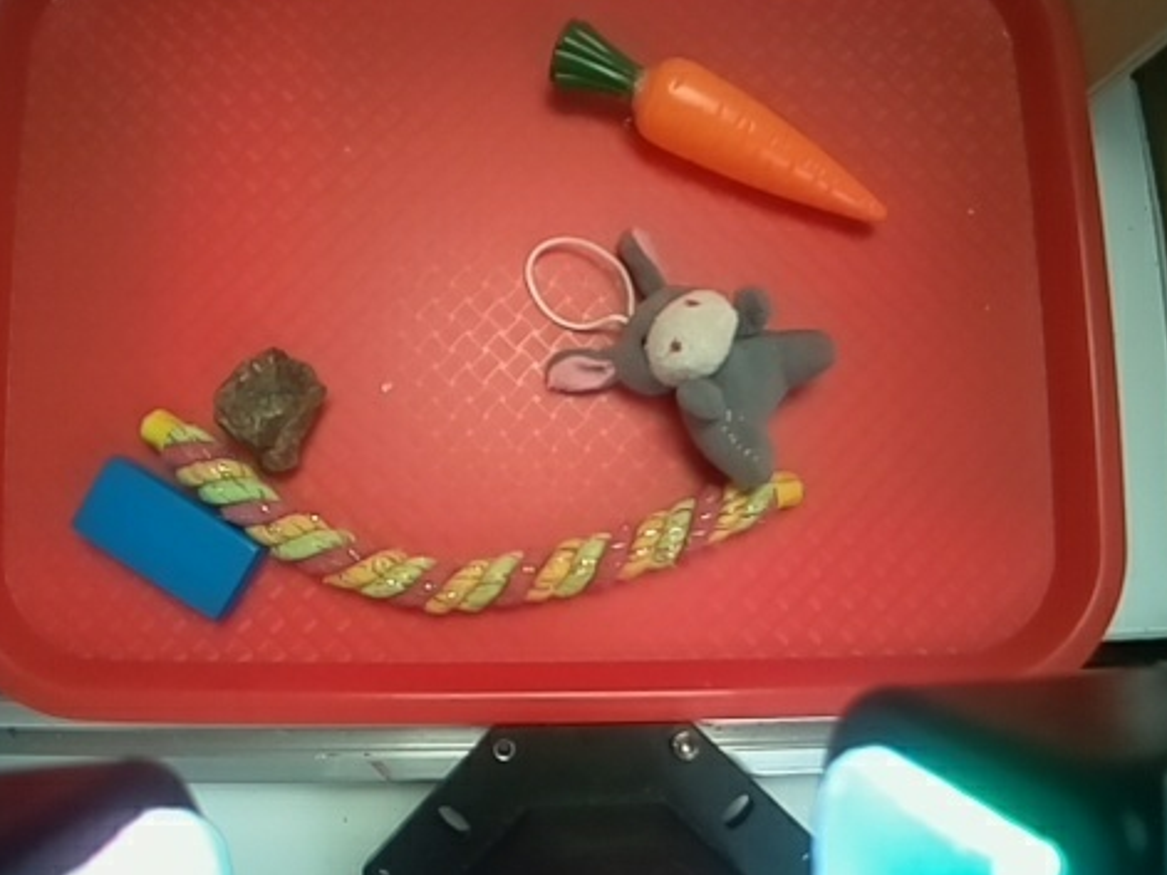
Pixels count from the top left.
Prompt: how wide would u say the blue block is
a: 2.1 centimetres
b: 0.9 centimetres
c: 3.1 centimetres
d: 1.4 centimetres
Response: c

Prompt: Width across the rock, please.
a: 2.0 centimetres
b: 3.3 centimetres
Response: b

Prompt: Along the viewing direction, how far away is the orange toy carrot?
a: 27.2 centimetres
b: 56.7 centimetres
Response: a

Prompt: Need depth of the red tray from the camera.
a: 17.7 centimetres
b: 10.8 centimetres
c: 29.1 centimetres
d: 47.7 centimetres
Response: c

